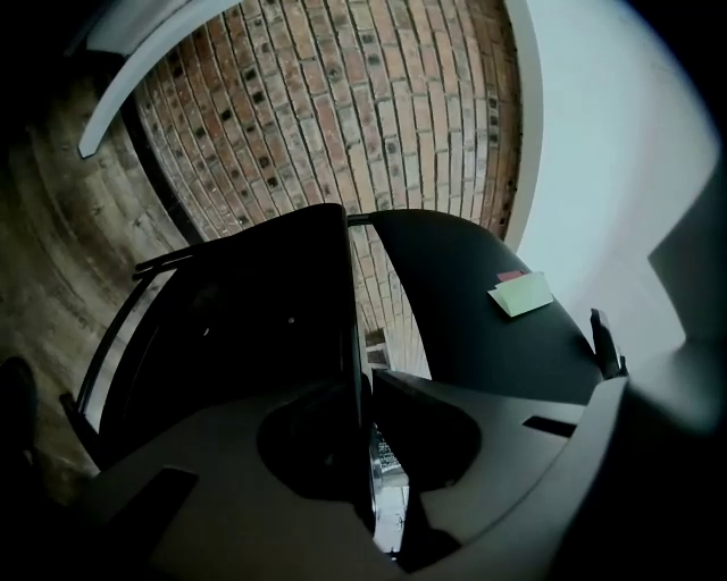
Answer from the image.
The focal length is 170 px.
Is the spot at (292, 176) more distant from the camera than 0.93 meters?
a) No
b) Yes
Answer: a
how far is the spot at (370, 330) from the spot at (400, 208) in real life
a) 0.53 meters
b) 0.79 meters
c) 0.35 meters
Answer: b
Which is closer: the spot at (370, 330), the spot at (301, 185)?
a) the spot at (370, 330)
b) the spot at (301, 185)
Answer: b
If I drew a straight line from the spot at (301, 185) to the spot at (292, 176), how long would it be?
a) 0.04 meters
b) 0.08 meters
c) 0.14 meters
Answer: a
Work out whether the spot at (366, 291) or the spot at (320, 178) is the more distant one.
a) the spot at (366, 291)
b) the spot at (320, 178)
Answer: a
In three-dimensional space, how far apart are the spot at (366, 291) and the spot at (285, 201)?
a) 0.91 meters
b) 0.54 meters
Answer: b
